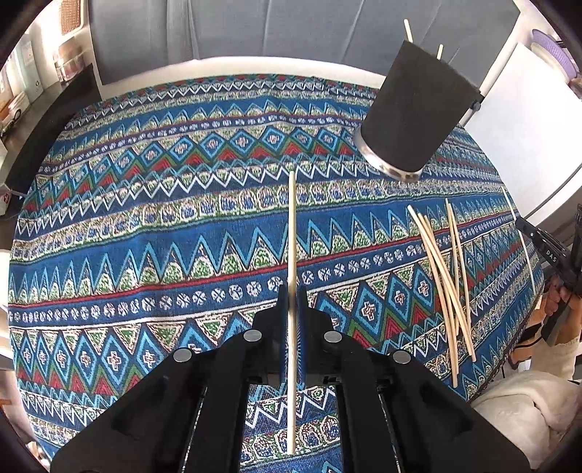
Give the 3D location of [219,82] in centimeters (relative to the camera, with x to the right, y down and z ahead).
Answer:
(-11.8, -25.9, 29.6)

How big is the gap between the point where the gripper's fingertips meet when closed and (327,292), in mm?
59

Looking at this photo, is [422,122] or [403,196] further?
[403,196]

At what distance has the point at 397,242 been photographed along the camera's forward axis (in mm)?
216

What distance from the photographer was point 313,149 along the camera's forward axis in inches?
10.02

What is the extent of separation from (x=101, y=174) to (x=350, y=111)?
1.226 feet

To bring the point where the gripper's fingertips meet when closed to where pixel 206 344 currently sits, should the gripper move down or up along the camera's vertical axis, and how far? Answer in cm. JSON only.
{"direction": "down", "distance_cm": 4.3}

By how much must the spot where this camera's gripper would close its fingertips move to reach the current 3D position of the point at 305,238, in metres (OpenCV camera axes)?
(0.013, -0.034, 0.067)

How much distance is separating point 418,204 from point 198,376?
285 mm

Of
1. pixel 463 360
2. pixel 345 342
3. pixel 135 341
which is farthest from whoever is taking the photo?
pixel 463 360

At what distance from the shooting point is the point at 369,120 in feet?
0.810

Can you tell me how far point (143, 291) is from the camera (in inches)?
5.77

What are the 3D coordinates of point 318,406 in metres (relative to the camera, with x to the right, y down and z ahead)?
(0.021, 0.128, 0.133)

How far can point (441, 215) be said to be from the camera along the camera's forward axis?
0.836 feet

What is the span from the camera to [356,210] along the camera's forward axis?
0.224 meters

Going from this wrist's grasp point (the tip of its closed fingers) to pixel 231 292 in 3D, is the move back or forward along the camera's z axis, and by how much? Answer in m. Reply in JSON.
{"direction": "forward", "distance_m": 0.034}

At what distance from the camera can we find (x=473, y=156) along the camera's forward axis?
1.293ft

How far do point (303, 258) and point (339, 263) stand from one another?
3.2 centimetres

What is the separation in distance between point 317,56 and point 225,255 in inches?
19.92

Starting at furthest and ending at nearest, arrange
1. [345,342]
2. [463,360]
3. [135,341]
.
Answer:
[463,360] > [135,341] > [345,342]

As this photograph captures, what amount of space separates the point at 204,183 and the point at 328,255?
5.39 inches

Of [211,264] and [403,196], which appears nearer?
[211,264]

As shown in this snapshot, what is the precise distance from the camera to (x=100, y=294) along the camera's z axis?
136mm

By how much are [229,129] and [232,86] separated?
126 mm

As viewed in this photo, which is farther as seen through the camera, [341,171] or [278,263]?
[341,171]

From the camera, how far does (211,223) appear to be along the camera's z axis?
0.186 m

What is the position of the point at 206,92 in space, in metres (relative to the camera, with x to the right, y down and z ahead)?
(-0.132, -0.229, 0.284)
